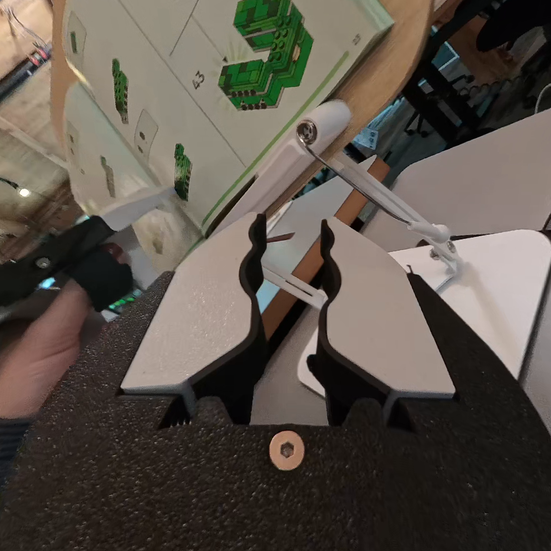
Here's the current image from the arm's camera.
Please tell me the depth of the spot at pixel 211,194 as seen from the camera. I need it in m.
About 0.199 m.
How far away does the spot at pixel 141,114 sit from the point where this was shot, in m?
About 0.206 m.
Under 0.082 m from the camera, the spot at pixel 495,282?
No.
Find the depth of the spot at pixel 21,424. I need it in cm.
About 20.3 cm.
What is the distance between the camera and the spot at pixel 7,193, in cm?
About 431.5 cm.
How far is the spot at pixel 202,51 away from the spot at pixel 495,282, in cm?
About 23.3 cm.
